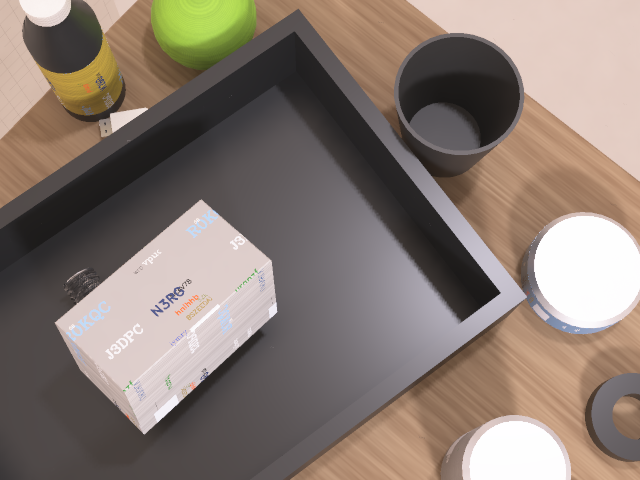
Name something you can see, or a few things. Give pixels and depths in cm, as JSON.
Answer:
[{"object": "cup", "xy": [456, 101], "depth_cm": 83.0}, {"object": "can", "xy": [582, 273], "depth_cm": 77.1}]

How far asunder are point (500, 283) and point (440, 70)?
0.552ft

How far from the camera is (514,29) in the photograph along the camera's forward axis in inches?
73.62

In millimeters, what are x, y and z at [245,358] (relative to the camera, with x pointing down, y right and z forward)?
(86, -54, 787)

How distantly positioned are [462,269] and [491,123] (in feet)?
0.37

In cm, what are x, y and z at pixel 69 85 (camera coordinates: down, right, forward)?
(-10.8, -17.6, 76.2)

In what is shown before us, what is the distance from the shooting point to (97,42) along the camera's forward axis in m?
0.73

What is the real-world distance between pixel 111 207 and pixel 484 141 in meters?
0.28

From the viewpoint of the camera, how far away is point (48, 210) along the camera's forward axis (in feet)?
2.50

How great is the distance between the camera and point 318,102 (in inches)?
32.89

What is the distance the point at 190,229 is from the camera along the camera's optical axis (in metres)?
0.70

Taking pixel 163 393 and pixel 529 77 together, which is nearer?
pixel 163 393

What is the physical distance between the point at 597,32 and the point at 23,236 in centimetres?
134.3

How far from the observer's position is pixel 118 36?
851 millimetres

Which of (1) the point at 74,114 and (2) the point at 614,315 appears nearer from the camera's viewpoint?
(2) the point at 614,315

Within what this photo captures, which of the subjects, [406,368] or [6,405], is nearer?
[406,368]

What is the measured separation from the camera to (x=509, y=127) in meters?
0.73

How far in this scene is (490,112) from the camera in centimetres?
80.2
